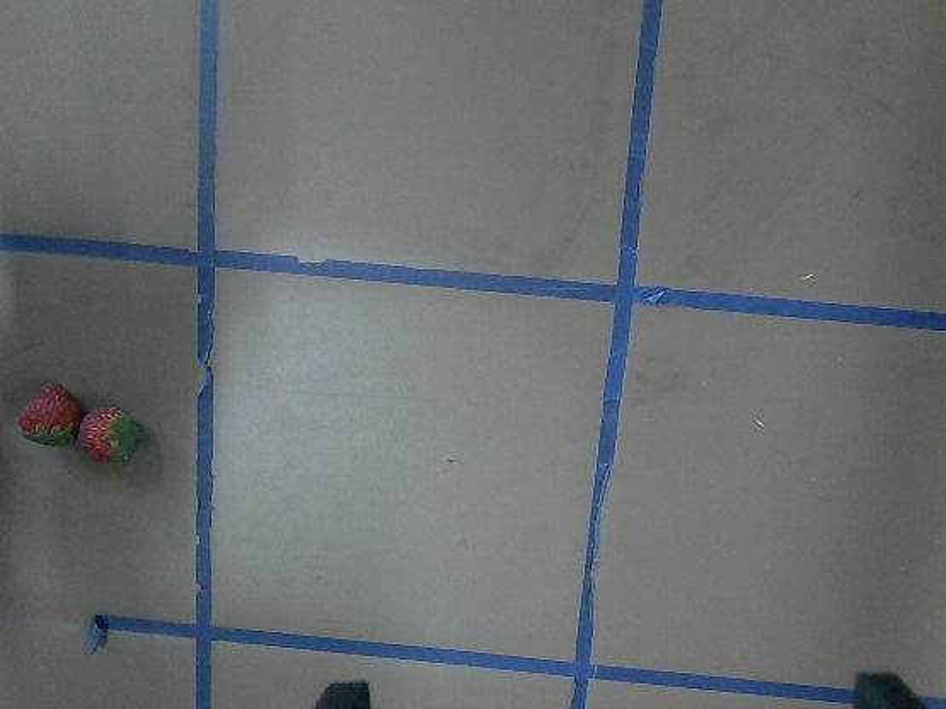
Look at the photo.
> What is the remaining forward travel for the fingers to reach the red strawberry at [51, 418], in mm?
298mm
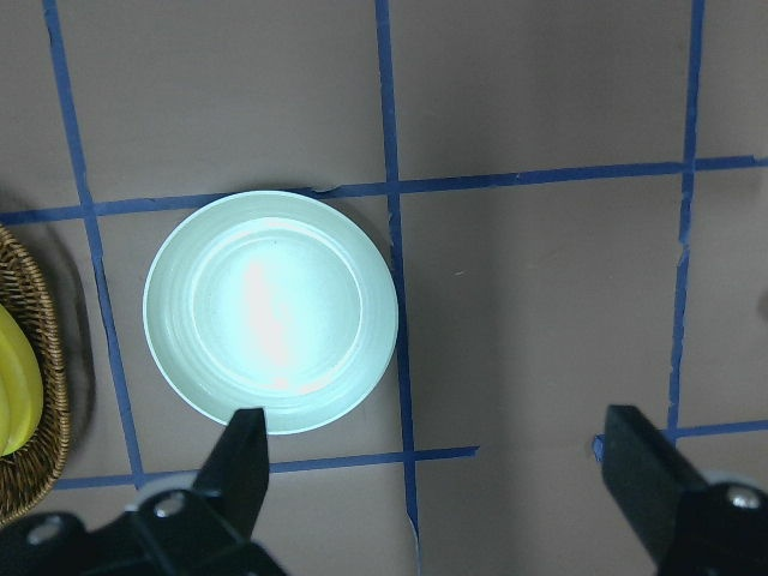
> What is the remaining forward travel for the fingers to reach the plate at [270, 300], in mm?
291mm
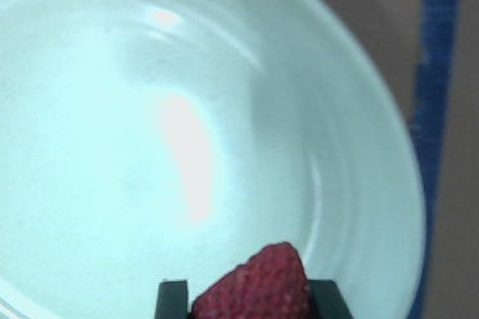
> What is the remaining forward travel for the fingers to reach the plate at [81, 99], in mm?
45mm
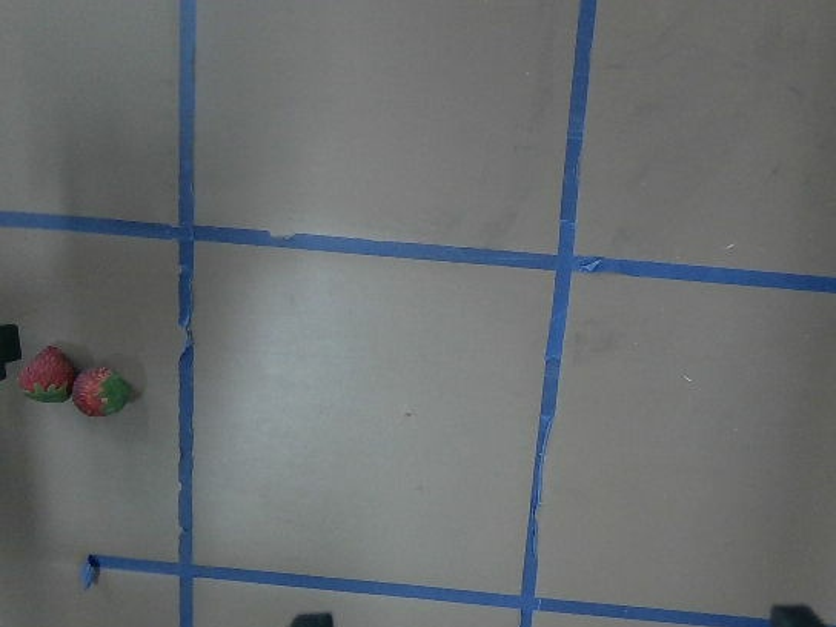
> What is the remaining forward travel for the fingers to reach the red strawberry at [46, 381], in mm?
297mm
